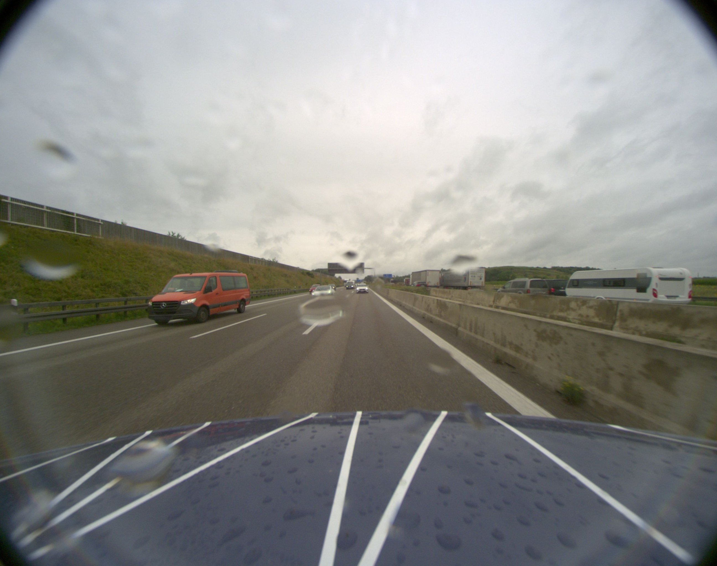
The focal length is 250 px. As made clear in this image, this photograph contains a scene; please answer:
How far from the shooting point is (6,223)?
1751 centimetres

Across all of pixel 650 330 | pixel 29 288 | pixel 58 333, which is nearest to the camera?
pixel 650 330

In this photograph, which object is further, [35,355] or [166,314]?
[166,314]

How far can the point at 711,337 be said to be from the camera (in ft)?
15.4

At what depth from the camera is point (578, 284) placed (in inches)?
765

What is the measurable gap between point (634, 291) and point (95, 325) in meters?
30.0

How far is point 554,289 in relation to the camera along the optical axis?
17.2m

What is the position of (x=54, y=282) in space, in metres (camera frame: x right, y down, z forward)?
(-18.73, -0.21, 15.44)

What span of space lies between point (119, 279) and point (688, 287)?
37441mm

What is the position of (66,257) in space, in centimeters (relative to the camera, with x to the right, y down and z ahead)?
(-2113, -203, 1814)

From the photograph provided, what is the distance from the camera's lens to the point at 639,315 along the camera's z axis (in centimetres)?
594

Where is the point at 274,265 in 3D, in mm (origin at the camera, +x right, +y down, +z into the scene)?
(-24219, -5818, 71210)

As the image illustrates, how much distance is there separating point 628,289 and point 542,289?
182 inches

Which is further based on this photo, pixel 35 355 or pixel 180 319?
pixel 180 319

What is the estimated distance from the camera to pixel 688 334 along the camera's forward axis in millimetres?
5011

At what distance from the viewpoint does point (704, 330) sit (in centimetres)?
480

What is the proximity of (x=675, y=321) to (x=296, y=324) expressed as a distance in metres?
10.8

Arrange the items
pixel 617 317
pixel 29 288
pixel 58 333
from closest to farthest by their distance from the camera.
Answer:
pixel 617 317 → pixel 58 333 → pixel 29 288

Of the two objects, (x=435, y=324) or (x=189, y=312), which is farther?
(x=189, y=312)

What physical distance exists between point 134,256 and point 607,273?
129ft

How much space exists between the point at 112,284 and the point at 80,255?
390 cm

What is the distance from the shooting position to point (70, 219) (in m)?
21.6

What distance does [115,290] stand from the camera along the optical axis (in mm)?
17880
